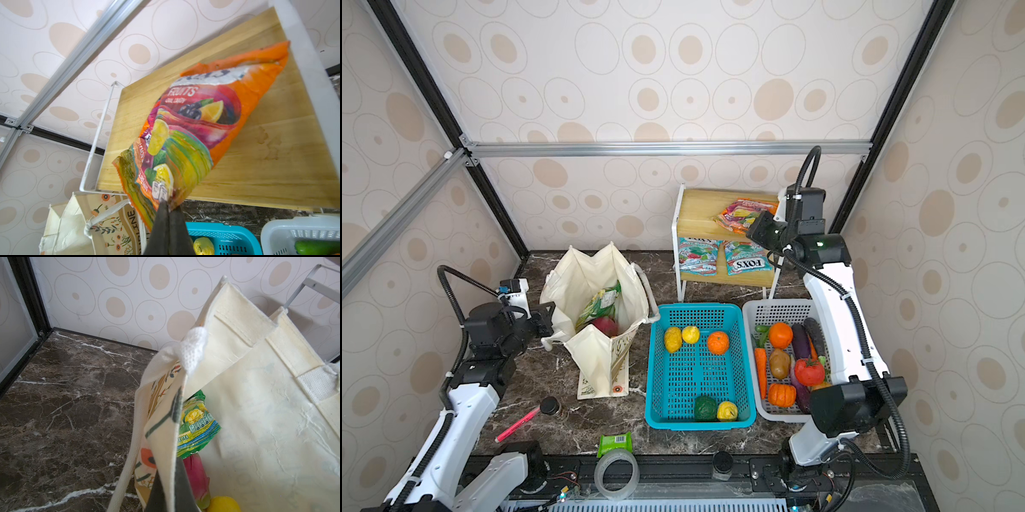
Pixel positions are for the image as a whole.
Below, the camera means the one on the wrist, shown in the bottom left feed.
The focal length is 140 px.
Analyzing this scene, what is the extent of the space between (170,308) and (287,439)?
43.5 centimetres

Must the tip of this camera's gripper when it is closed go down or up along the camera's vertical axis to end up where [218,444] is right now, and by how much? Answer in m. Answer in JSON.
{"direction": "down", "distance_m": 0.062}

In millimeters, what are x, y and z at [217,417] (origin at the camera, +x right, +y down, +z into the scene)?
(95, 61, 284)

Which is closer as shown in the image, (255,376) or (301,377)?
(301,377)

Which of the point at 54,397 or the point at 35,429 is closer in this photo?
the point at 35,429

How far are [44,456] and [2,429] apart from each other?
0.303 feet

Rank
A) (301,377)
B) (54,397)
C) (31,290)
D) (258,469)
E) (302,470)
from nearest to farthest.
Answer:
(301,377) → (302,470) → (258,469) → (54,397) → (31,290)

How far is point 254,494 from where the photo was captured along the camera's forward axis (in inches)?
9.52

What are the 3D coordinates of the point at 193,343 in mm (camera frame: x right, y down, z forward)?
(14, -22, 83)

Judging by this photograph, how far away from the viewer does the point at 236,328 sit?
150 millimetres

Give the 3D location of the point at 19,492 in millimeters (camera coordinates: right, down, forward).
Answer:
(-232, 156, 219)

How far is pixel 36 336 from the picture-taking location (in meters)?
0.454

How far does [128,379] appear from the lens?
416 mm

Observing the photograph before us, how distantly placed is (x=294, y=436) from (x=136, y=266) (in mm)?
486

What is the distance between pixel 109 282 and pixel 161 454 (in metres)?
0.476

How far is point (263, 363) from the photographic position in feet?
0.685

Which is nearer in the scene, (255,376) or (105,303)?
(255,376)

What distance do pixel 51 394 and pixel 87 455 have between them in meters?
0.160

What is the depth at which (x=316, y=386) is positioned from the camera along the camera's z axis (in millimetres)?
177

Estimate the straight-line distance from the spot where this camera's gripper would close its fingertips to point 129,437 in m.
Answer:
0.249

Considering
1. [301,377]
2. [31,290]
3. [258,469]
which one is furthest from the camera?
[31,290]

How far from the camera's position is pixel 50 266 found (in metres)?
0.364

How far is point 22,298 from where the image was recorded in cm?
37.9

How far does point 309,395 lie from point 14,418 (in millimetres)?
490

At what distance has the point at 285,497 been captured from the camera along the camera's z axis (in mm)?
217

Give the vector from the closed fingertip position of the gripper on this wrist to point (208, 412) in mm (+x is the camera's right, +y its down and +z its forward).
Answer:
(65, -6, 147)

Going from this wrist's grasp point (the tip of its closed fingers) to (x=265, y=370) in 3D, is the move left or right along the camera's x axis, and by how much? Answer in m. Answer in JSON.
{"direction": "right", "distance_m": 0.143}
